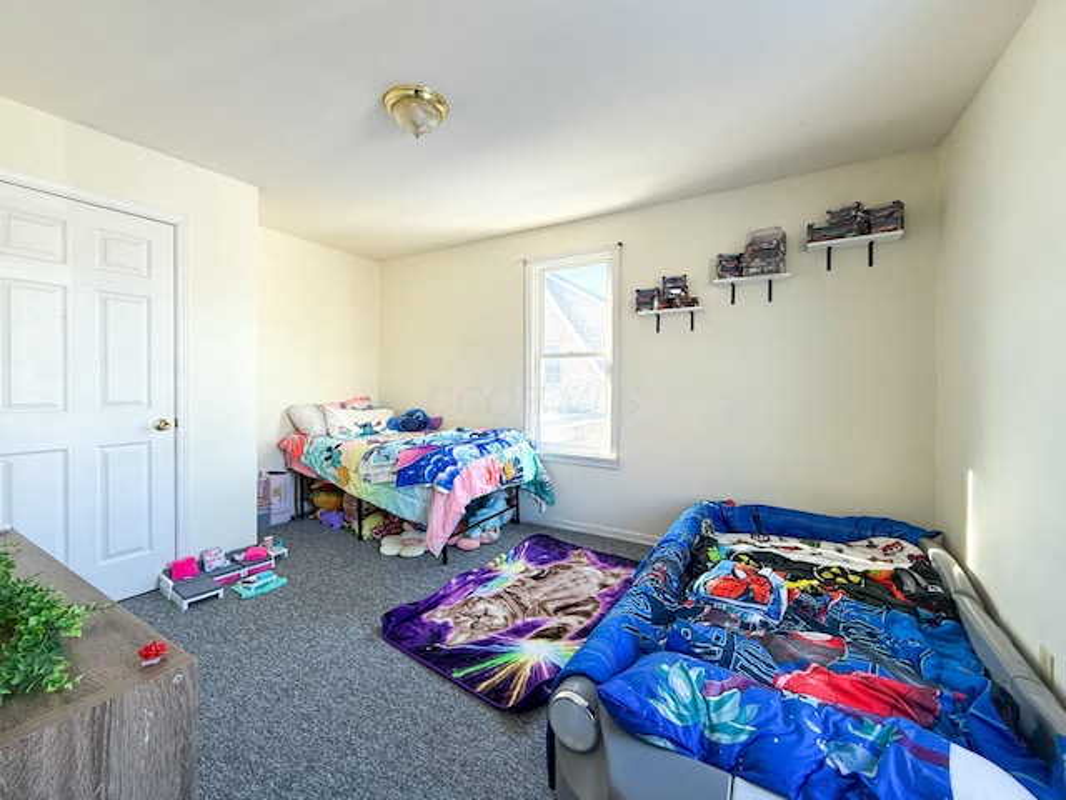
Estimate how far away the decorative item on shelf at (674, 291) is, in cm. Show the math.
Opposite edges: (674, 275), (674, 308)
Physical size ≈ 23.6 cm
Apparent size = 308 − 275 = 33 px
Focal length ≈ 460 px
Depth = focal length × physical size / apparent size = 460 × 23.6 / 33 = 329.0 cm
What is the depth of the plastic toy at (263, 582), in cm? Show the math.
Opposite edges: (235, 593), (285, 576)
Physical size ≈ 30.9 cm
Apparent size = √((285 − 235)² + (593 − 576)²) = 53 px
Depth = focal length × physical size / apparent size = 460 × 30.9 / 53 = 268.2 cm
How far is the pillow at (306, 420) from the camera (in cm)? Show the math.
Opposite edges: (288, 420), (325, 420)
Physical size ≈ 32.0 cm
Apparent size = 325 − 288 = 37 px
Depth = focal length × physical size / apparent size = 460 × 32.0 / 37 = 397.8 cm
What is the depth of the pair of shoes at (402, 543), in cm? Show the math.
Opposite edges: (379, 544), (426, 544)
Physical size ≈ 34.1 cm
Apparent size = 426 − 379 = 47 px
Depth = focal length × physical size / apparent size = 460 × 34.1 / 47 = 333.7 cm
